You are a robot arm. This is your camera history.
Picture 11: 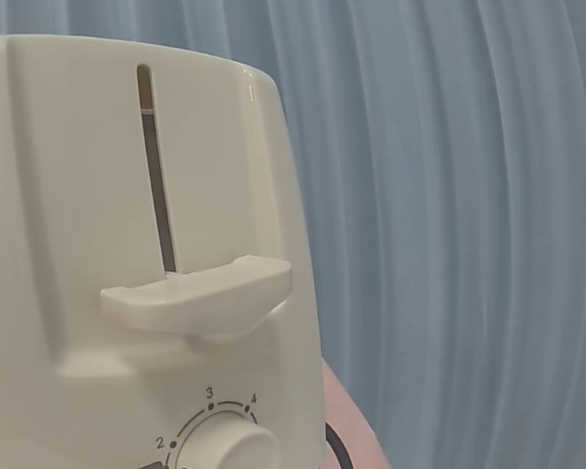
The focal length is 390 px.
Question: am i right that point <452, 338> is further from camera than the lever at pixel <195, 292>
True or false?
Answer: true

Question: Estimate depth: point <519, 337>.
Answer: ~870 millimetres

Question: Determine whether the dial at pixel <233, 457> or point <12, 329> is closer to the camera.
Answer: point <12, 329>

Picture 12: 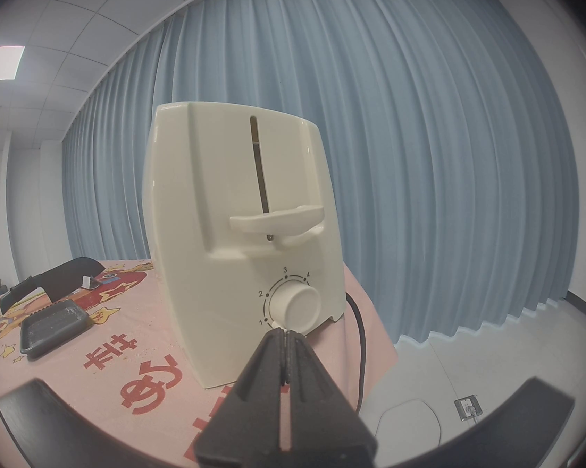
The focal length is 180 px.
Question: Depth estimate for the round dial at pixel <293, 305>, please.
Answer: ~91 millimetres

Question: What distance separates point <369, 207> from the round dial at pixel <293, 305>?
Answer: ~790 millimetres

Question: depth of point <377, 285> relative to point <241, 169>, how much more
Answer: ~790 millimetres

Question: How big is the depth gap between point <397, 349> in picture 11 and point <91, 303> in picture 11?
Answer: ~824 millimetres

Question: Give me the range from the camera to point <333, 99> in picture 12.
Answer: ~718 millimetres

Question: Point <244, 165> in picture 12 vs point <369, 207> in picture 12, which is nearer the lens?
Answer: point <244, 165> in picture 12

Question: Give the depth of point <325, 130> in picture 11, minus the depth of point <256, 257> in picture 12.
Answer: 736 millimetres

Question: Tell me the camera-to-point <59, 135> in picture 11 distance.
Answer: ~76 millimetres

